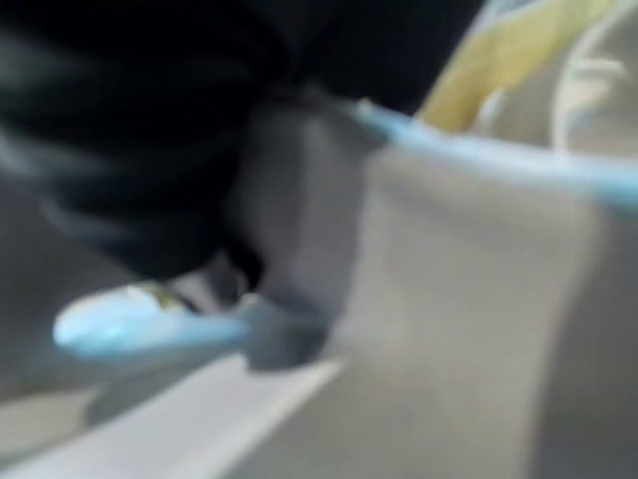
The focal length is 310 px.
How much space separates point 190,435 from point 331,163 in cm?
7.4

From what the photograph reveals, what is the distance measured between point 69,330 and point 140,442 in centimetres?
5.2

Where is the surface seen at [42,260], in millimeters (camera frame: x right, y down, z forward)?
(-67, 2, 81)

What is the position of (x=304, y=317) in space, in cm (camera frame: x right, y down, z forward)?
(0.0, 1.7, 8.5)

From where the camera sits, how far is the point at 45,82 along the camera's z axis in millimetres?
43

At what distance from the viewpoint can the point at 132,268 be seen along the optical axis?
0.234 ft

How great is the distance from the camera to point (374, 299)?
0.08 metres

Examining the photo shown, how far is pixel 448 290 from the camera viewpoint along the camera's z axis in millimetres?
77

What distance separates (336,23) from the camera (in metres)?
0.06

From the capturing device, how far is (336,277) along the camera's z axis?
0.08 meters

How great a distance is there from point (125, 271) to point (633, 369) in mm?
121

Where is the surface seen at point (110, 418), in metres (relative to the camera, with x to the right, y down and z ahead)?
(-0.050, 0.042, 0.081)

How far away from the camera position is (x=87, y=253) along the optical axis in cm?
8.5

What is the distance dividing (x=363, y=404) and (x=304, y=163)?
0.194 ft

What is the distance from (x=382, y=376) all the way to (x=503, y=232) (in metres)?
0.05

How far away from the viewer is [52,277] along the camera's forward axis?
0.08 m

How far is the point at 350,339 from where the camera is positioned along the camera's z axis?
7.9cm
